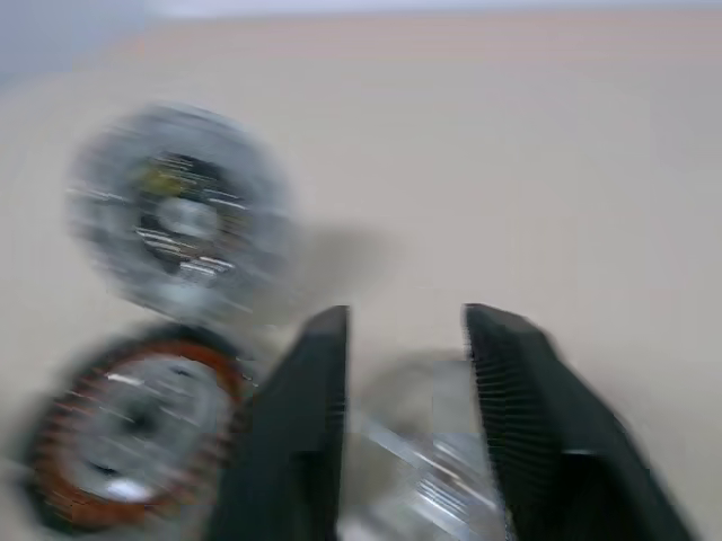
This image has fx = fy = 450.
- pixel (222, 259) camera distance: 19.6 cm
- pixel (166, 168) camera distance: 18.6 cm
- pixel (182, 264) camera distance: 19.8 cm
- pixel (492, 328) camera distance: 8.6 cm
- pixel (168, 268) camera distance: 19.8 cm
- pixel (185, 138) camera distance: 17.9 cm
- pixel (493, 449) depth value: 8.1 cm
